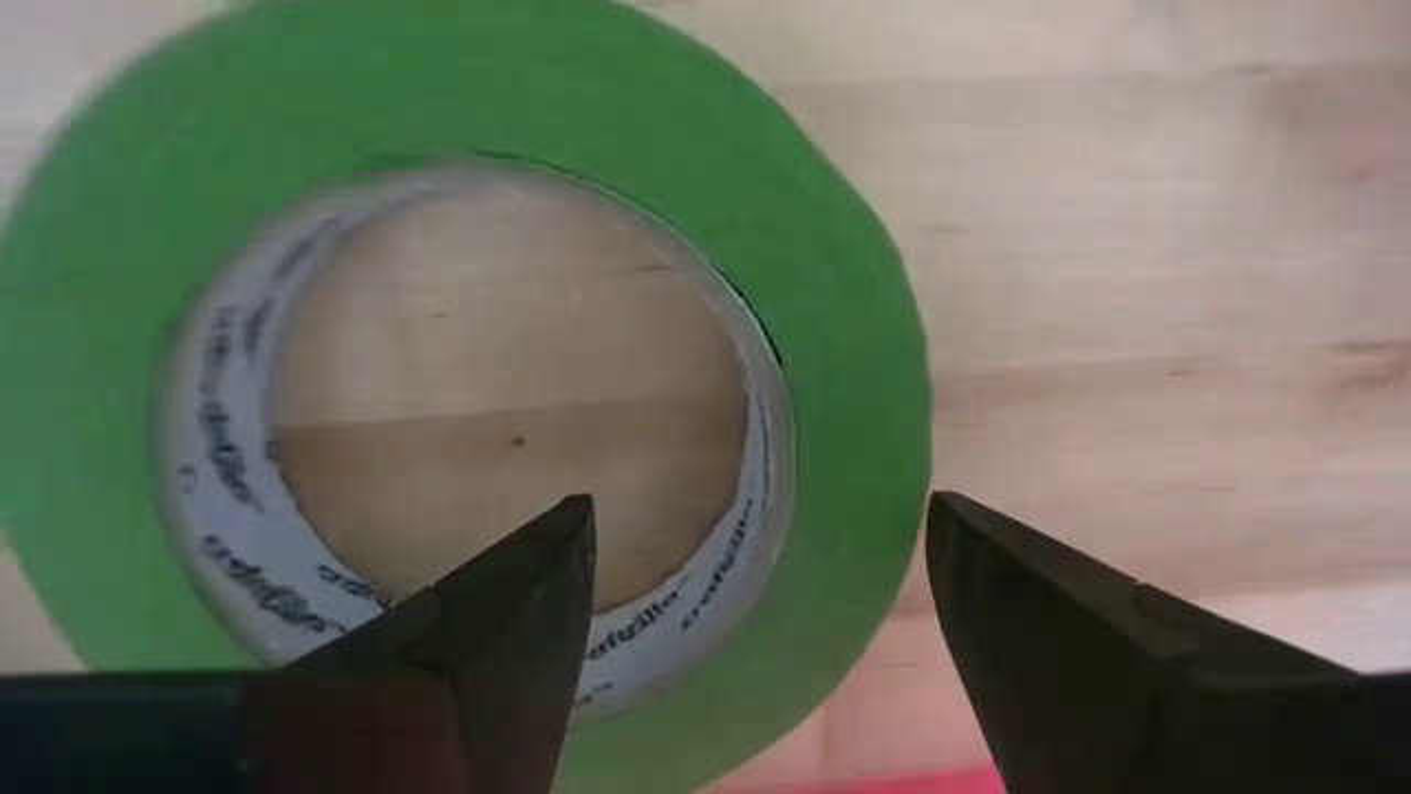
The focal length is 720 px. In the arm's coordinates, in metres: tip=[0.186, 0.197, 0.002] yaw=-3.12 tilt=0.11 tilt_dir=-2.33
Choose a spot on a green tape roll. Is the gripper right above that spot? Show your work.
Green tape roll: pixel (477, 362)
Where the gripper would land: (768, 523)
Offset right in the picture ≈ -0.045 m
Offset up in the picture ≈ 0.023 m
Picture right, in the arm's axes = (cos(yaw), sin(yaw)) = (cos(-3.12), sin(-3.12)) = (-1.000, -0.022)
Picture up, in the arm's axes = (-sin(yaw), cos(yaw)) = (0.022, -1.000)
Move = offset right × picture right + offset up × picture up = -0.045 × (-1.000, -0.022) + 0.023 × (0.022, -1.000) = (0.046, -0.022) m
New position = tip + move = (0.186, 0.197) + (0.046, -0.022) = (0.232, 0.175) m
Distance to move = √(0.046² + (-0.022)²) = 0.051 m
Lined up (within 0.02 m)? 0.051 ≥ 0.02, so no
